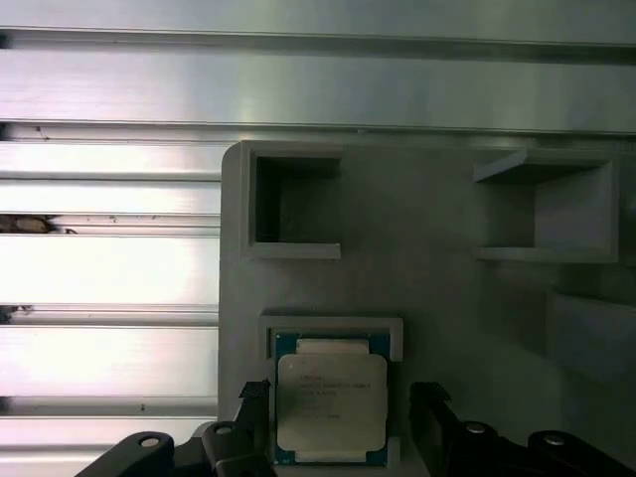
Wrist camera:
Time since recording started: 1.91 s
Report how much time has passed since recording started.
1.91 s
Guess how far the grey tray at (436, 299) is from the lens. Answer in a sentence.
Relative to the camera, the grey tray at (436, 299) sits at a depth of 0.167 meters.
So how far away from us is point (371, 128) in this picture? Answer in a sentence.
The depth at point (371, 128) is 0.172 meters.
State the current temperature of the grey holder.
Can't tell from the photo.
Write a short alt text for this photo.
A black robot gripper is positioned around a computer processor in a grey tray on a slotted metal surface.
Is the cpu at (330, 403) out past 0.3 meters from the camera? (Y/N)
N
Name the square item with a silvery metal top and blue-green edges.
A computer processor (CPU).
